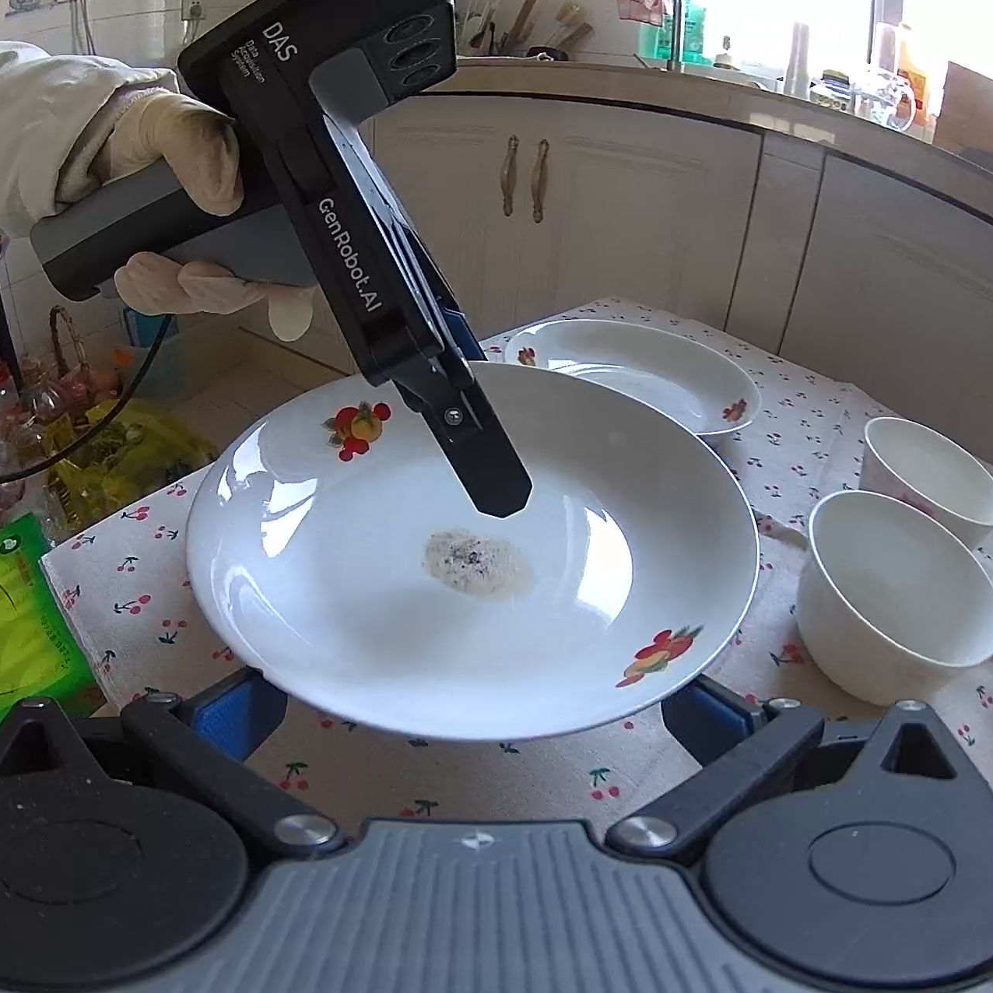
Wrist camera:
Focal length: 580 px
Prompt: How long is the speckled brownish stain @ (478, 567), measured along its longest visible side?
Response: It comes to about 1.3 inches.

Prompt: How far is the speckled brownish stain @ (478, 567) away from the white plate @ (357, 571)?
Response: It comes to 1.4 inches.

